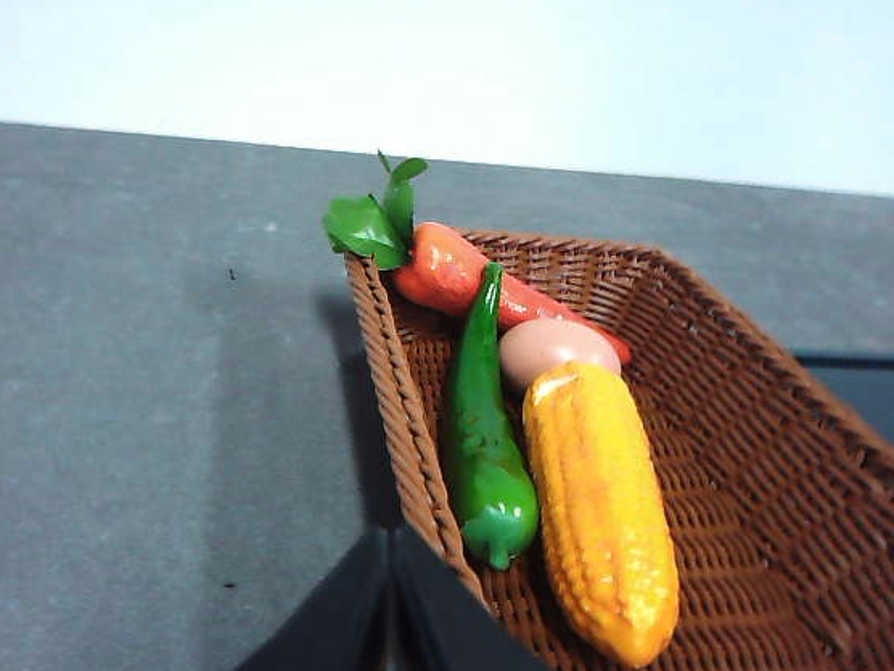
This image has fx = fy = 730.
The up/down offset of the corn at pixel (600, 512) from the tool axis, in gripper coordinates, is 60 millimetres down.
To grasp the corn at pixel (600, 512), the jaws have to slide right.
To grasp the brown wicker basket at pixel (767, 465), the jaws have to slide right.
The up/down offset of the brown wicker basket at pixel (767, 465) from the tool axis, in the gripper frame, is 80 millimetres down.
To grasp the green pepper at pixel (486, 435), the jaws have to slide right.
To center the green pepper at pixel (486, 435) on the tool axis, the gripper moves 37 millimetres right and 57 millimetres down.
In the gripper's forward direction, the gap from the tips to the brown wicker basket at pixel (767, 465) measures 180 millimetres.
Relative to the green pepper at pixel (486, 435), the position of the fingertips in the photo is lower.
